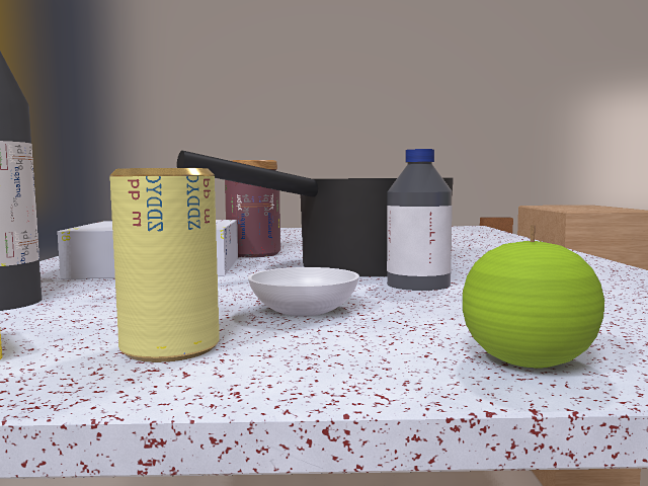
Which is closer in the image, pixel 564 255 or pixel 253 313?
pixel 564 255

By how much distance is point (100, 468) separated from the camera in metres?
0.27

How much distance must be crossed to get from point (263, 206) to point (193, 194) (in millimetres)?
469

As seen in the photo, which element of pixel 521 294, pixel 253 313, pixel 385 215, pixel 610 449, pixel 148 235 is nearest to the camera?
pixel 610 449

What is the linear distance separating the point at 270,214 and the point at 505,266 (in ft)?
1.77

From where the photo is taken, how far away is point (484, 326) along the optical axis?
1.063ft

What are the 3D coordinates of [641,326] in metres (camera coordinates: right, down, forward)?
(0.244, 0.064, 0.428)

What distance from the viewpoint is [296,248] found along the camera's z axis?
36.62 inches

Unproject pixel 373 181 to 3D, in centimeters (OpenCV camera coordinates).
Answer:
(5.6, -7.0, 63.9)

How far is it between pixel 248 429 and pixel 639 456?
19.3 cm

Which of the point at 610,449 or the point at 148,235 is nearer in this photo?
the point at 610,449

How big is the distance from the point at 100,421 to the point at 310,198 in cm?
45.2

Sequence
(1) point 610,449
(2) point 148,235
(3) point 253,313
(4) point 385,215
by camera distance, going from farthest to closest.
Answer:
(4) point 385,215
(3) point 253,313
(2) point 148,235
(1) point 610,449

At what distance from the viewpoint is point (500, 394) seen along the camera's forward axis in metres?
0.30

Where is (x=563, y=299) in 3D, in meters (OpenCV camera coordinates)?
(0.130, 0.031, 0.303)

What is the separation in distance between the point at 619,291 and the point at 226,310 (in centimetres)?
39.0

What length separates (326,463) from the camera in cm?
27.3

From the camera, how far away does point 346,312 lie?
0.48 meters

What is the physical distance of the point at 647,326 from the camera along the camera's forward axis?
42.8cm

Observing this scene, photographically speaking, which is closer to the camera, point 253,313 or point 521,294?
point 521,294

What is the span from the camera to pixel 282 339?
401 mm

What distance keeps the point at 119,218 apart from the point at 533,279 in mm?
248

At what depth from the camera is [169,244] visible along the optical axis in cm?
34.3
